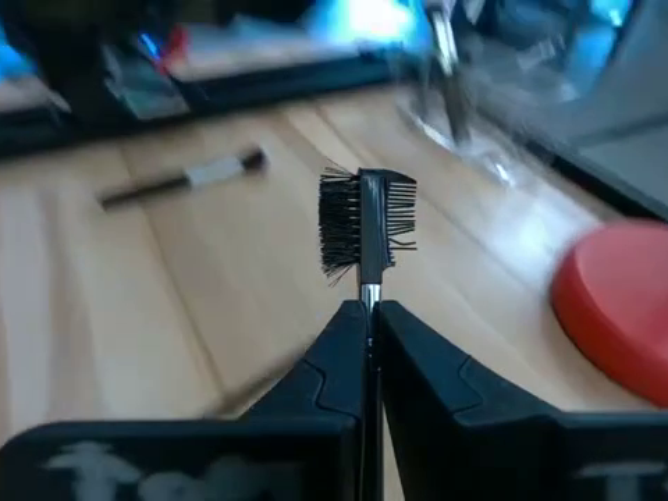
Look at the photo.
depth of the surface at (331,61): 21.3 in
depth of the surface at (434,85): 17.6 in
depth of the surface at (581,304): 10.9 in
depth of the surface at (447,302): 11.8 in
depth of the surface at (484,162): 16.7 in
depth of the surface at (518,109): 15.5 in
